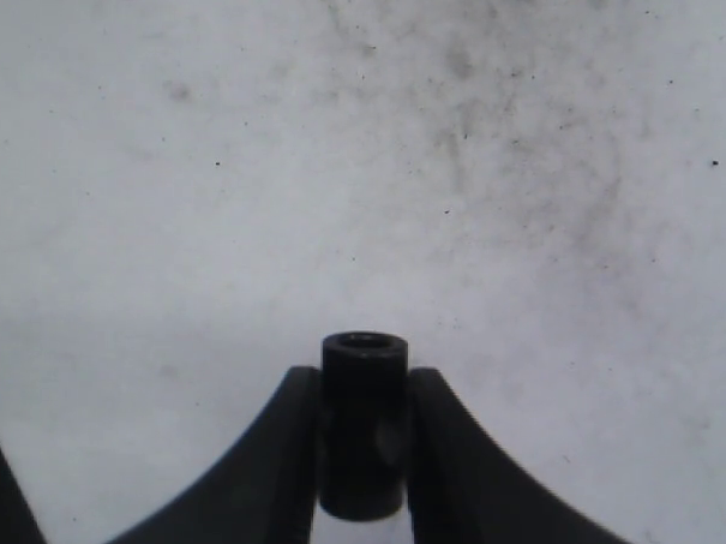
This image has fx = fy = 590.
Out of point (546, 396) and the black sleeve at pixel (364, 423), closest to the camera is the black sleeve at pixel (364, 423).
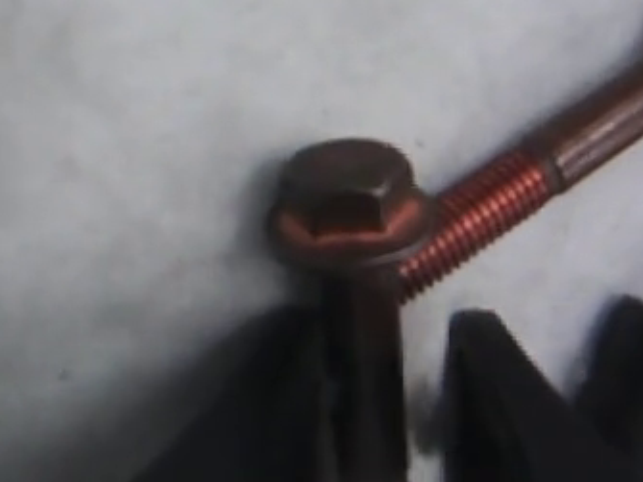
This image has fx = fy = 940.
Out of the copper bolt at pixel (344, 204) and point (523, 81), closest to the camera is the copper bolt at pixel (344, 204).
